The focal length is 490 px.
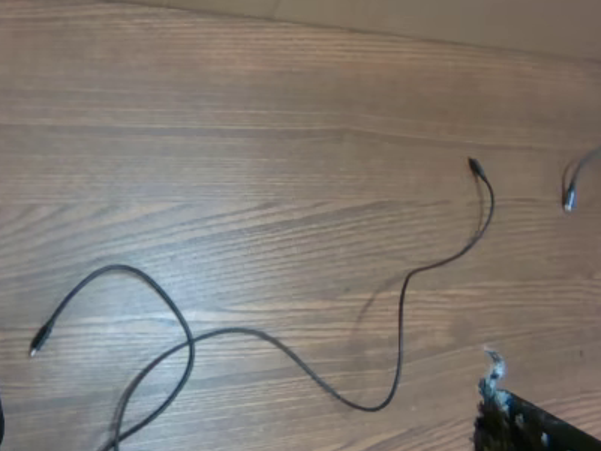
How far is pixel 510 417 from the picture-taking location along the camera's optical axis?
89 millimetres

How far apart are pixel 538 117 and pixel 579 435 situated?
85.8 centimetres

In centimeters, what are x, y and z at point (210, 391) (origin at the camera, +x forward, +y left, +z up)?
(50.1, 9.5, -17.5)

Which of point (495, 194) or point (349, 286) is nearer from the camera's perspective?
point (349, 286)

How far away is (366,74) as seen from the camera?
707mm

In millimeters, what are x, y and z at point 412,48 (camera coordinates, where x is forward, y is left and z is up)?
(758, -166, 265)

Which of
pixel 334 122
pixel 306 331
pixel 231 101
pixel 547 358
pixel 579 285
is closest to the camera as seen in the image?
pixel 306 331

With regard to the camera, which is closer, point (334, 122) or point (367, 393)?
point (367, 393)

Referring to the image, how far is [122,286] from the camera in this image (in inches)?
19.23

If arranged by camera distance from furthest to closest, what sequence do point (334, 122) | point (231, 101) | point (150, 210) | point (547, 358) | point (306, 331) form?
point (547, 358), point (334, 122), point (231, 101), point (306, 331), point (150, 210)

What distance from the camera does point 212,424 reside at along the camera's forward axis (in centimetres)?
49.3

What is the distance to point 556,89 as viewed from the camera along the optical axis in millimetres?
877

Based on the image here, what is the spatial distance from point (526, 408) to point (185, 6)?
0.63 meters

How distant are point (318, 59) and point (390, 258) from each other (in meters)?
0.29

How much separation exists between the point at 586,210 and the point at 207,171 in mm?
621

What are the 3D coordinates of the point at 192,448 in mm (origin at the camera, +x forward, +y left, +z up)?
(479, 110, -227)

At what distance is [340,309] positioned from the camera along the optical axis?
59.2 centimetres

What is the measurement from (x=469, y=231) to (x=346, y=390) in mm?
294

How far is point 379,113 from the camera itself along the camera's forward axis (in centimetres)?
69.8

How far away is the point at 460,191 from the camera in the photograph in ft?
2.37

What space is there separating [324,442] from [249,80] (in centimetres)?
44.4

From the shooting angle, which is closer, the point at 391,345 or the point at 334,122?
the point at 391,345

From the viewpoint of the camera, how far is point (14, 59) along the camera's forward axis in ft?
1.64
